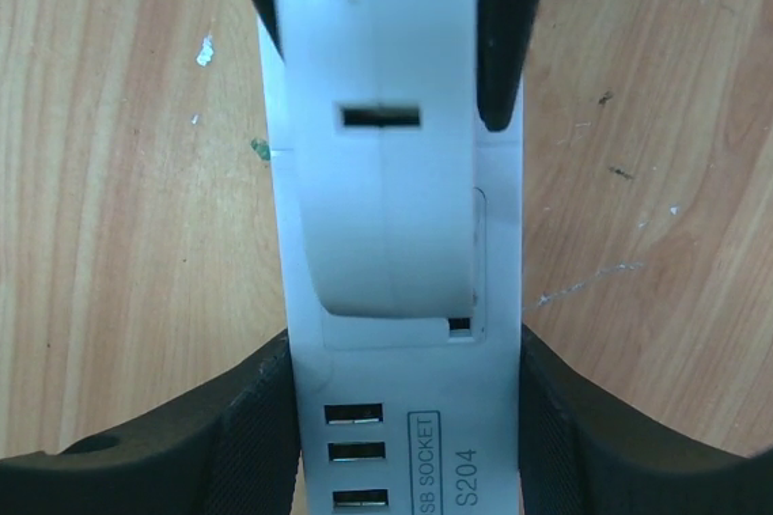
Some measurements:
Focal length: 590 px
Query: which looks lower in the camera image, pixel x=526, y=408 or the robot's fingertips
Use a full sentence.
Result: In the camera image, pixel x=526, y=408 appears lower than the robot's fingertips.
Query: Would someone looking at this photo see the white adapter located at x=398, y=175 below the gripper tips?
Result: No.
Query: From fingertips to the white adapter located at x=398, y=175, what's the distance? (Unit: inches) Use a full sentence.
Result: The straight-line distance between the gripper tips and the white adapter located at x=398, y=175 is 3.5 in.
